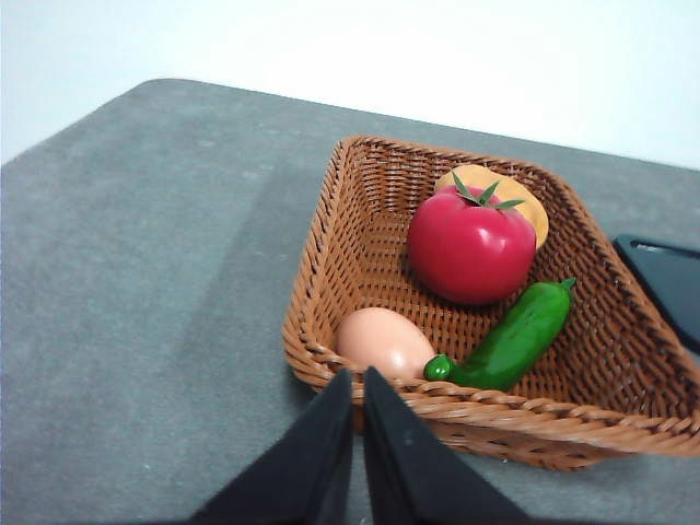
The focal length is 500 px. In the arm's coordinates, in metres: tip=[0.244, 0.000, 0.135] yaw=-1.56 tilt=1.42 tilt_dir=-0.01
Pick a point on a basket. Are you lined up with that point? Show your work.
Basket: at (329, 230)
Going straight down, the gripper lands: below the picture
Error right in the picture ≈ -0.011 m
Error up in the picture ≈ 0.165 m
Picture right, in the arm's axes = (cos(yaw), sin(yaw)) = (cos(-1.56), sin(-1.56)) = (0.011, -1.000)
Picture up, in the arm's axes = (-sin(yaw), cos(yaw)) = (1.000, 0.011)
Move = error right * picture right + error up * picture up = -0.011 * (0.011, -1.000) + 0.165 * (1.000, 0.011) = (0.165, 0.013) m
Target = tip + move = (0.244, 0.000) + (0.165, 0.013) = (0.409, 0.013) m
Distance to move = sqrt(0.165^2 + 0.013^2) = 0.166 m
Lined up (within 0.02 m)? 0.166 >= 0.02, so no
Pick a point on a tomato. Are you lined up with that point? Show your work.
Tomato: at (470, 246)
Going straight down, the gripper lands: below the picture
Error right in the picture ≈ 0.075 m
Error up in the picture ≈ 0.176 m
Picture right, in the arm's axes = (cos(yaw), sin(yaw)) = (cos(-1.56), sin(-1.56)) = (0.011, -1.000)
Picture up, in the arm's axes = (-sin(yaw), cos(yaw)) = (1.000, 0.011)
Move = error right * picture right + error up * picture up = 0.075 * (0.011, -1.000) + 0.176 * (1.000, 0.011) = (0.177, -0.073) m
Target = tip + move = (0.244, 0.000) + (0.177, -0.073) = (0.421, -0.073) m
Distance to move = sqrt(0.177^2 + (-0.073)^2) = 0.191 m
Lined up (within 0.02 m)? 0.191 >= 0.02, so no
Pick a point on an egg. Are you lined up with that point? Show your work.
Egg: at (383, 340)
Going straight down, the gripper lands: below the picture
Error right in the picture ≈ 0.021 m
Error up in the picture ≈ 0.100 m
Picture right, in the arm's axes = (cos(yaw), sin(yaw)) = (cos(-1.56), sin(-1.56)) = (0.011, -1.000)
Picture up, in the arm's axes = (-sin(yaw), cos(yaw)) = (1.000, 0.011)
Move = error right * picture right + error up * picture up = 0.021 * (0.011, -1.000) + 0.100 * (1.000, 0.011) = (0.100, -0.020) m
Target = tip + move = (0.244, 0.000) + (0.100, -0.020) = (0.344, -0.020) m
Distance to move = sqrt(0.100^2 + (-0.020)^2) = 0.102 m
Lined up (within 0.02 m)? 0.102 >= 0.02, so no
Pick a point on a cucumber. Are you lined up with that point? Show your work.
Cucumber: at (514, 338)
Going straight down, the gripper lands: below the picture
Error right in the picture ≈ 0.097 m
Error up in the picture ≈ 0.127 m
Picture right, in the arm's axes = (cos(yaw), sin(yaw)) = (cos(-1.56), sin(-1.56)) = (0.011, -1.000)
Picture up, in the arm's axes = (-sin(yaw), cos(yaw)) = (1.000, 0.011)
Move = error right * picture right + error up * picture up = 0.097 * (0.011, -1.000) + 0.127 * (1.000, 0.011) = (0.128, -0.096) m
Target = tip + move = (0.244, 0.000) + (0.128, -0.096) = (0.372, -0.096) m
Distance to move = sqrt(0.128^2 + (-0.096)^2) = 0.160 m
Lined up (within 0.02 m)? 0.160 >= 0.02, so no
